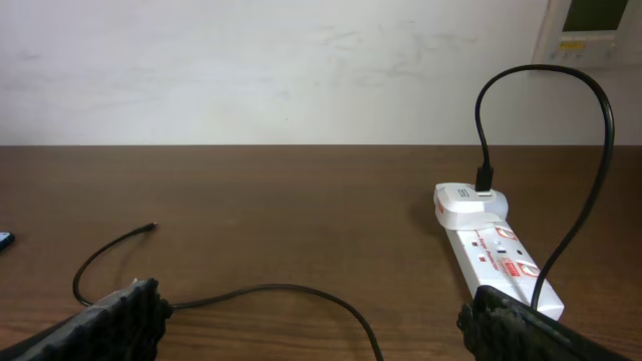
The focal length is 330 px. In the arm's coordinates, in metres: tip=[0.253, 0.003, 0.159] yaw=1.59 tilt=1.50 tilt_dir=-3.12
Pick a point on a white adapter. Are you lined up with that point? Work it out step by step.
White adapter: pixel (470, 204)
Spot straight below the gripper: below the image
Error right in the image ≈ 0.155 m
Error up in the image ≈ 0.225 m
Image right, in the arm's axes = (cos(yaw), sin(yaw)) = (cos(1.59), sin(1.59)) = (-0.019, 1.000)
Image up, in the arm's axes = (-sin(yaw), cos(yaw)) = (-1.000, -0.019)
Move = error right × image right + error up × image up = 0.155 × (-0.019, 1.000) + 0.225 × (-1.000, -0.019) = (-0.228, 0.151) m
Goal = tip + move = (0.253, 0.003) + (-0.228, 0.151) = (0.025, 0.154) m
Length of the move = √((-0.228)² + 0.151²) = 0.273 m
Lined up (within 0.02 m)? 0.273 ≥ 0.02, so no
